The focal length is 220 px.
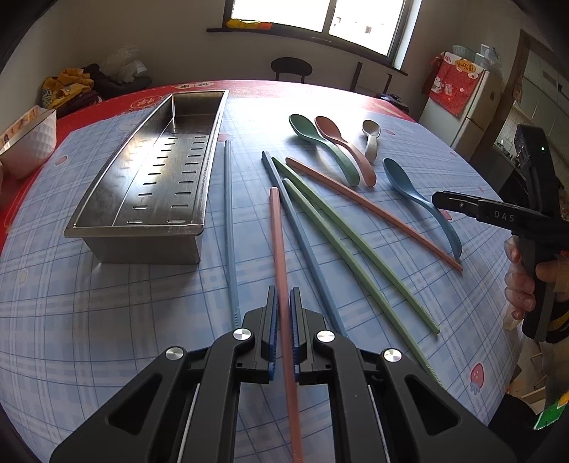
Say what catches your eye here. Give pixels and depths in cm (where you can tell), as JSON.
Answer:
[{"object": "chair", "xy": [292, 68], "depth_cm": 99.7}, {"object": "white bowl", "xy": [28, 142]}, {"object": "pink chopstick", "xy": [279, 242], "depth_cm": 15.5}, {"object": "empty steel tray", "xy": [142, 246], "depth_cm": 11.1}]

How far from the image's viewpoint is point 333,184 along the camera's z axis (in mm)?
211

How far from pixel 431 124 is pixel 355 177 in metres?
1.926

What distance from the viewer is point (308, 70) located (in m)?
1.013

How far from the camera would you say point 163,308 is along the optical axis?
0.112m

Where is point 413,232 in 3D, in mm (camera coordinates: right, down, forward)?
(128, -4, 187)

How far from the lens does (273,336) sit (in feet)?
0.261

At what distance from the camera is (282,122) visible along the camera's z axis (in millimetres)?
305

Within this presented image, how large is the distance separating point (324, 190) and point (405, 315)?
135mm

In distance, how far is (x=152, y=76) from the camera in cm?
78.8

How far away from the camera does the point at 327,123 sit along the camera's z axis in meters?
0.290

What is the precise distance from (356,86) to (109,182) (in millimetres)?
1711

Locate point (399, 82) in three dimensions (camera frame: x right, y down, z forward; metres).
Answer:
(0.982, -1.296, 1.308)

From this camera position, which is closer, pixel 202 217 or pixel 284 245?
pixel 202 217

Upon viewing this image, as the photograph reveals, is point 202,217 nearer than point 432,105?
Yes

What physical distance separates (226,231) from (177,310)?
0.065 m

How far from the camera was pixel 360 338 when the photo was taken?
12.1 centimetres

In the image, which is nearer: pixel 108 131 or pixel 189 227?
pixel 189 227
